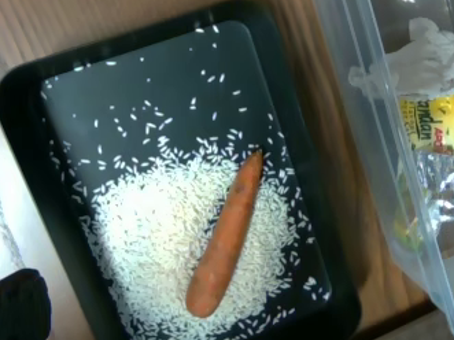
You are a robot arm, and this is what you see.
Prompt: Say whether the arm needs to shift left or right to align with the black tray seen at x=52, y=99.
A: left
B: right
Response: A

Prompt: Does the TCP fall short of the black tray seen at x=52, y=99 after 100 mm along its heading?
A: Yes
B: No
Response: A

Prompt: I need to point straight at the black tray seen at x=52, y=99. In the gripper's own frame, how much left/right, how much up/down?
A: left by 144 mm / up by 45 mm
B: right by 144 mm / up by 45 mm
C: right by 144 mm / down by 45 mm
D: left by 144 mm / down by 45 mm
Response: D

